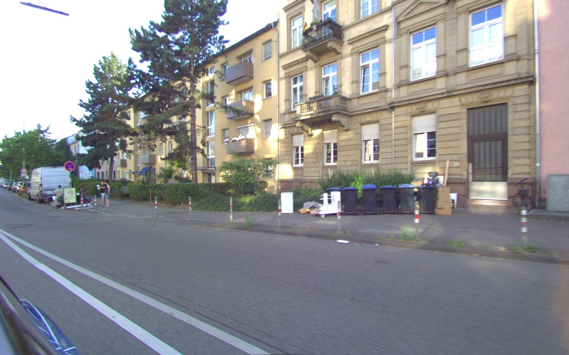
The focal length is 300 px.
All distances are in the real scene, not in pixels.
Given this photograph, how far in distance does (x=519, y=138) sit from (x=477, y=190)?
236 cm

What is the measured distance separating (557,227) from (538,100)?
198 inches

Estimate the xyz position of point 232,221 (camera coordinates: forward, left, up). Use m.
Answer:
(10.37, 1.67, -1.52)

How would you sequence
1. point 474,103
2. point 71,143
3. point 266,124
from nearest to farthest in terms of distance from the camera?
point 474,103 → point 266,124 → point 71,143

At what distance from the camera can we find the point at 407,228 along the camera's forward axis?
728 centimetres

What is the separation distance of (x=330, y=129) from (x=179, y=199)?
9.39 meters

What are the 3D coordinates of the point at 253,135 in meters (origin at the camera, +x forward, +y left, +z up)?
(22.29, 2.01, 2.98)

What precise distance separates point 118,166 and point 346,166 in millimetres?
38012

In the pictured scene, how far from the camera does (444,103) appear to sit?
1270 centimetres

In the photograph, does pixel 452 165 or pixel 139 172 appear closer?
pixel 452 165

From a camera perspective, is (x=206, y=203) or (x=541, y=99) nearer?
(x=541, y=99)

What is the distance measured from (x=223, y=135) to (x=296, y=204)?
14302mm

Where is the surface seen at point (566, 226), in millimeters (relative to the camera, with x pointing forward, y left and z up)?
(8347, -8082, -1361)

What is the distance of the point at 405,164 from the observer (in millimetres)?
13956

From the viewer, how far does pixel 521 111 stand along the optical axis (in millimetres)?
10846

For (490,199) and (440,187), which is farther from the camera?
(490,199)

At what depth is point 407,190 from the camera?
10865 millimetres

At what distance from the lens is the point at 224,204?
14.4m

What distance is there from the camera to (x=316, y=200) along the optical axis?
1316 centimetres

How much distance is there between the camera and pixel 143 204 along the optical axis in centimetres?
1852

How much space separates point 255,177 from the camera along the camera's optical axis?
651 inches

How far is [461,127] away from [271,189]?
39.8 ft

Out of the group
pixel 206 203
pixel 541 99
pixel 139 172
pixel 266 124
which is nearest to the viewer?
pixel 541 99
